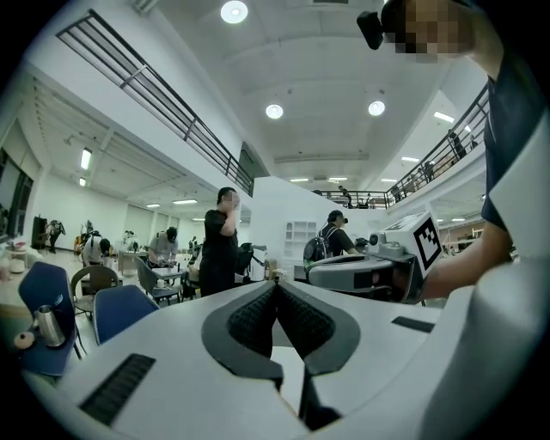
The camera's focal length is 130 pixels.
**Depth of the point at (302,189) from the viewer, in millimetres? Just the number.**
4861

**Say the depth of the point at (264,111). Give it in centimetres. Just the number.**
458.3

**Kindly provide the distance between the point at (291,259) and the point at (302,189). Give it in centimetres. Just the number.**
259.9

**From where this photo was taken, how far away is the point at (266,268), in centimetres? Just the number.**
381.9

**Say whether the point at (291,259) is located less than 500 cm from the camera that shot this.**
yes

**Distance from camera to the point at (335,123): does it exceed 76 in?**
yes

